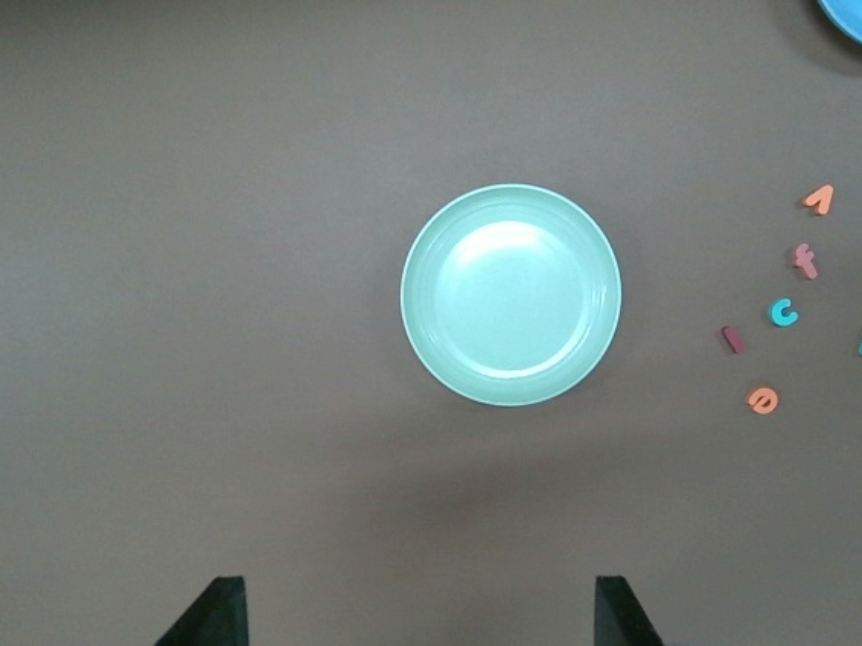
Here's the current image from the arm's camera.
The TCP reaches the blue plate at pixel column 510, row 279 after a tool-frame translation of 56 mm right, 108 mm up and 390 mm forward.
